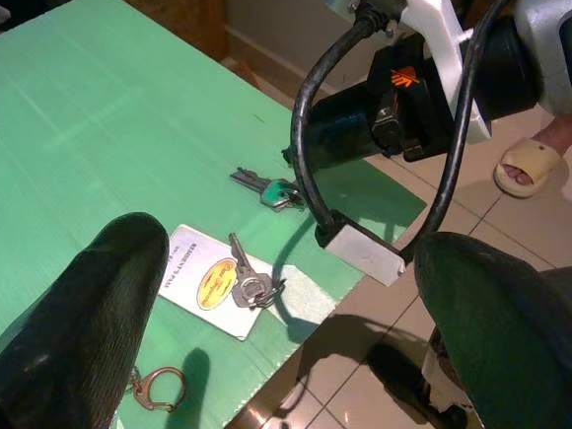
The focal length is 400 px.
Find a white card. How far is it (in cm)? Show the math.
Location: (200, 275)
Endpoints: (193, 314), (230, 248)
Span in pixels = sqrt((230 - 193)^2 + (314 - 248)^2) = 76 px
Real span: about 4.8 cm
Depth = focal length * real span / span in pixels = 400 * 4.8 / 76 = 25.3 cm
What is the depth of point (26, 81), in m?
0.39
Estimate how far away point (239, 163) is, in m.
0.32
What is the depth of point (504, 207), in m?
0.97
